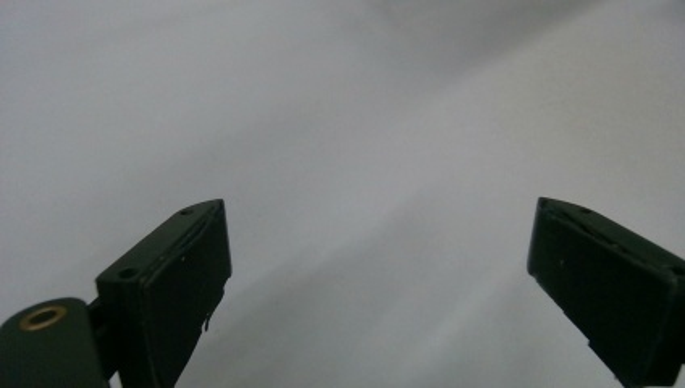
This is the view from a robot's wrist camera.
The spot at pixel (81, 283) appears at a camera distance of 0.123m.
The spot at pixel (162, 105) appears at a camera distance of 0.172m.
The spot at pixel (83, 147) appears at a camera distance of 0.154m.
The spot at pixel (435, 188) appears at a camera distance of 0.163m.
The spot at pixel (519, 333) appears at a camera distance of 0.130m.
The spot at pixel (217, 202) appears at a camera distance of 0.088m.
